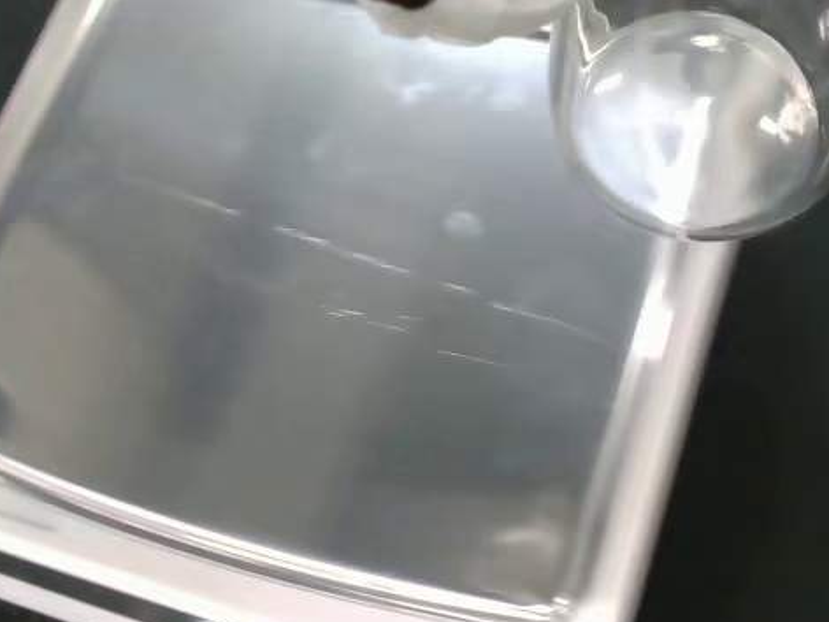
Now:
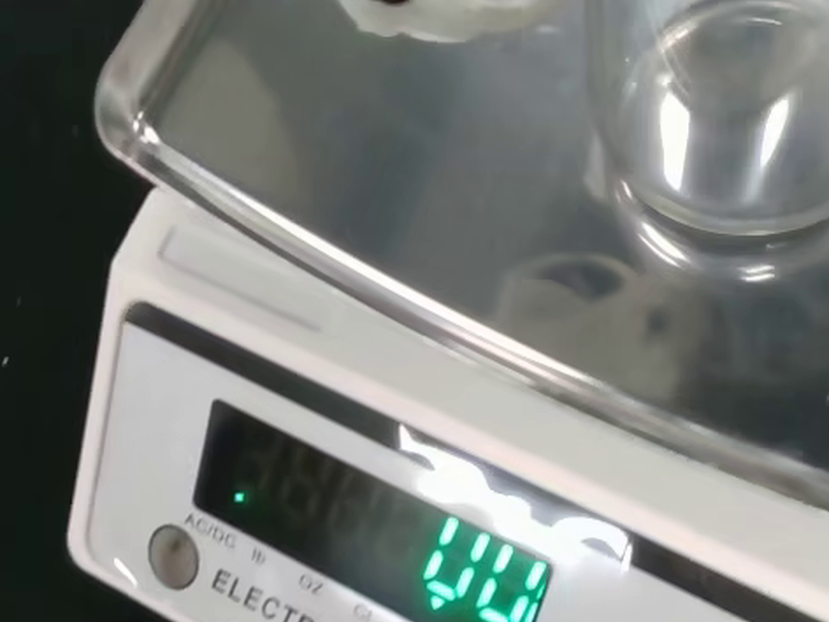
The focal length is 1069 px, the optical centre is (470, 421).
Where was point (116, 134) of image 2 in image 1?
out of view
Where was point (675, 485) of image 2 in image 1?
[319, 613]
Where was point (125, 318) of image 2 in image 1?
out of view
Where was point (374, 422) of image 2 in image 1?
[106, 595]
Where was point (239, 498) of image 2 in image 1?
out of view
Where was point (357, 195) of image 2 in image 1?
[72, 433]
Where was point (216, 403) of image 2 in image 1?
out of view
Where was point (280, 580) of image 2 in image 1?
out of view
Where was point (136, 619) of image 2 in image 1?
out of view
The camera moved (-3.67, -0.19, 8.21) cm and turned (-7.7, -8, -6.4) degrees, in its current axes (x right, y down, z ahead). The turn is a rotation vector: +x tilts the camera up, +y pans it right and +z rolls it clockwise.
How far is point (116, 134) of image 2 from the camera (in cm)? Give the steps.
Match in image 1: out of view, so can't triangulate
Depth by eye: about 19.1 cm
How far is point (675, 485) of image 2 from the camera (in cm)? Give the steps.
Match in image 1: (319, 613)
Lens distortion: small
With the camera's turn undone = (319, 613) rotated by (7.7, 8, 6.4) degrees = (458, 457)
Shift in x = 458 - 675 = -217 px
Pixels from centre = 458 - 470 = -12 px
Depth = (focal length * move right - pixels from centre * move ahead) / shift = (1069 * (-3.67) - (-12) * 8.21) / (-217) = (-3923.23 - (-98.52)) / (-217) = -3824.71 / (-217) = 17.6 cm
